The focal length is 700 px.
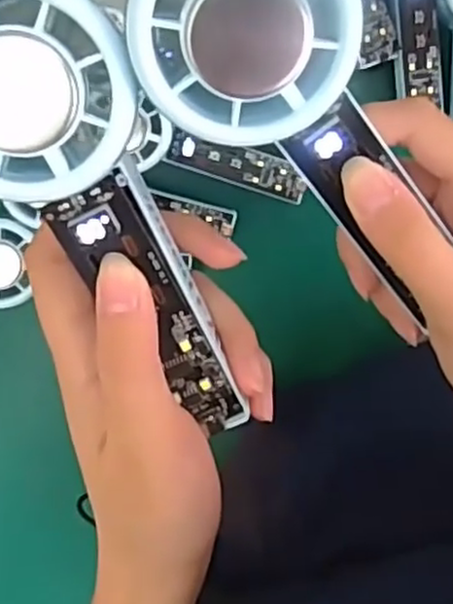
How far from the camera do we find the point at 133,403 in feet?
0.69

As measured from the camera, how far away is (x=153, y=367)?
21.5 centimetres

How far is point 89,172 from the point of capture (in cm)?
19.2

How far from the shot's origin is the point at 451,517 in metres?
0.32

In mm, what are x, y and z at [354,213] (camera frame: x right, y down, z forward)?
(39, -27, 208)

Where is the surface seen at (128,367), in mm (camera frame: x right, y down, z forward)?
(-28, 18, 209)

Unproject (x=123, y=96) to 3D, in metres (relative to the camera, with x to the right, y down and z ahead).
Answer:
(-0.027, -0.055, 0.183)

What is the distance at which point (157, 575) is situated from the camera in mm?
236

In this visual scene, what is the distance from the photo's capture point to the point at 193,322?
0.23m

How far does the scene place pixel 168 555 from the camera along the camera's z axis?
9.10 inches

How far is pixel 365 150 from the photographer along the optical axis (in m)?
0.21

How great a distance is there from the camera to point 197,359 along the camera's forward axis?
23.1cm
